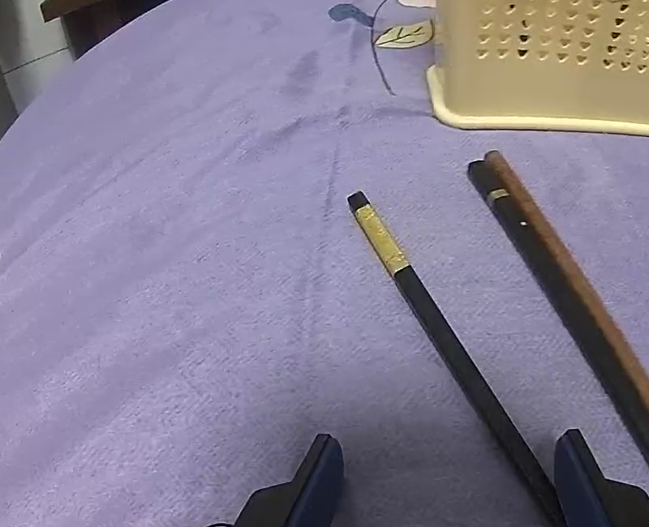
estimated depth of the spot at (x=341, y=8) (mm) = 323
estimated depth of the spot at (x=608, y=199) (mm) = 175
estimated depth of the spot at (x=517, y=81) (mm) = 194
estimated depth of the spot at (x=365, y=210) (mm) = 177
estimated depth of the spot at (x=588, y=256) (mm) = 156
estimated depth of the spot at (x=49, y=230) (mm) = 204
